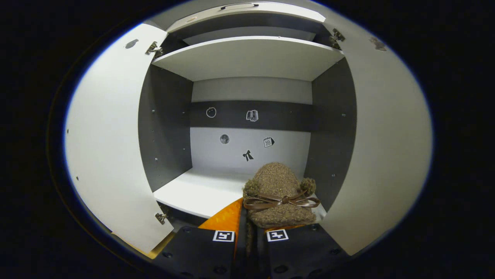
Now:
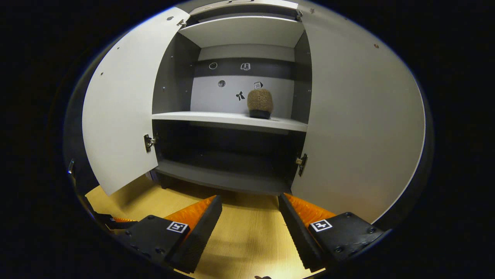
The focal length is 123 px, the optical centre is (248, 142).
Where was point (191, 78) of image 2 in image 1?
[186, 128]
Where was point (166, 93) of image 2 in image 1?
[160, 162]
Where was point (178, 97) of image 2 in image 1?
[176, 159]
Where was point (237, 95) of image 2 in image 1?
[244, 155]
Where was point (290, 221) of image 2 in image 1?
on the gripper
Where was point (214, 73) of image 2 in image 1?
[214, 124]
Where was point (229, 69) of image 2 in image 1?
[232, 119]
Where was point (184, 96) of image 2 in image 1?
[182, 155]
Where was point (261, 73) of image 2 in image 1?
[272, 125]
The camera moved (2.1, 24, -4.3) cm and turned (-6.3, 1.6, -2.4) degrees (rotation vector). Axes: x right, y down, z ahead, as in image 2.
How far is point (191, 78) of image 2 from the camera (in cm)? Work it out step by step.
Same point in image 1: (186, 128)
Lens distortion: too large to triangulate
Depth ≈ 49.0 cm
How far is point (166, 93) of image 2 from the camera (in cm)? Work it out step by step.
Same point in image 1: (160, 162)
Lens distortion: too large to triangulate
Depth ≈ 35.9 cm
